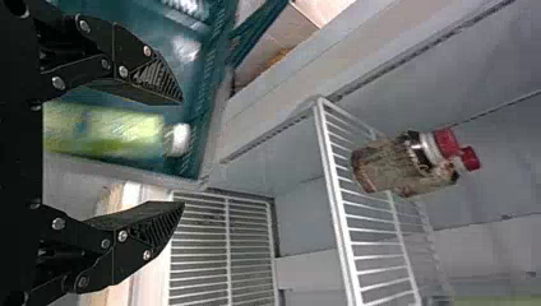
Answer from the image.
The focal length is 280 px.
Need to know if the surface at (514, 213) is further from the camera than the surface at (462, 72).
Yes.
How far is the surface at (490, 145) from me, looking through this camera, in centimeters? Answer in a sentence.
In camera coordinates, the surface at (490, 145) has a depth of 52.4 centimetres.
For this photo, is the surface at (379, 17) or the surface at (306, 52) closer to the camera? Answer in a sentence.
In the depth comparison of the surface at (379, 17) and the surface at (306, 52), the closer one is the surface at (379, 17).
